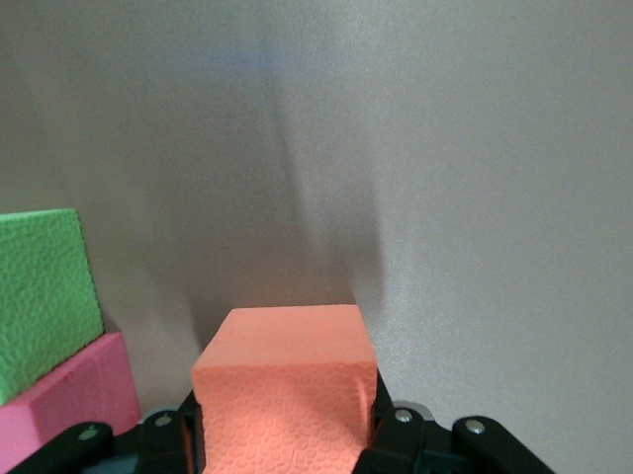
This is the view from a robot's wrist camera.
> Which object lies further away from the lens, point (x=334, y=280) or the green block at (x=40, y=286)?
point (x=334, y=280)
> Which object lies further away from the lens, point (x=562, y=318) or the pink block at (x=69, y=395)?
point (x=562, y=318)
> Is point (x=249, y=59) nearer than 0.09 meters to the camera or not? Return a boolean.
False
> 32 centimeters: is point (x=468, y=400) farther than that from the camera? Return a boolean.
False
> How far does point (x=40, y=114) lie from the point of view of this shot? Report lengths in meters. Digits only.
0.167
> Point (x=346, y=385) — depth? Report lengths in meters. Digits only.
0.118
